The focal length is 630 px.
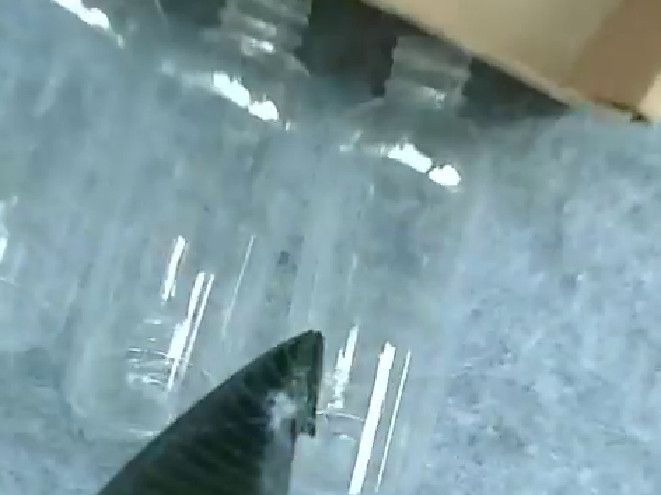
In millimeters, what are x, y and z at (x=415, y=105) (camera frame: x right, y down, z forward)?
(22, -37, 163)

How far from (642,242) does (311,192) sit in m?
0.090

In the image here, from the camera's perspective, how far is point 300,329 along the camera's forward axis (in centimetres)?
18.0

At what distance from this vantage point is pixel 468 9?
15.5cm

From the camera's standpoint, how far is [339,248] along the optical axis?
173 mm

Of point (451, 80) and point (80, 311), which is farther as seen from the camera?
point (80, 311)

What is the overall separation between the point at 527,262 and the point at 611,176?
31 millimetres

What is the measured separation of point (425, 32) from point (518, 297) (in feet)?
0.247

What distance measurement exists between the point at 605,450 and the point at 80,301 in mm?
156

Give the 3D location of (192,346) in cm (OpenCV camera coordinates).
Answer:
(-3.9, 2.8, 18.4)

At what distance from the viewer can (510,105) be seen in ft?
0.526

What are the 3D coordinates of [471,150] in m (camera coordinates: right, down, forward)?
(0.037, -0.026, 0.164)

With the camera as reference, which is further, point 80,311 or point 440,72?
point 80,311

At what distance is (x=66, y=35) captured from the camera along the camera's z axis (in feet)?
0.552

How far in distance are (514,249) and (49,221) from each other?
0.127 m

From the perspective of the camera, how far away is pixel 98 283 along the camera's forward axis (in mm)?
182

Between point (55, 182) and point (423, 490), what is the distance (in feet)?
0.446

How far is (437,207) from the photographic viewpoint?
168 millimetres

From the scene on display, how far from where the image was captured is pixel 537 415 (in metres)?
0.179

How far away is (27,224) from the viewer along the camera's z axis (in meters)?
0.180
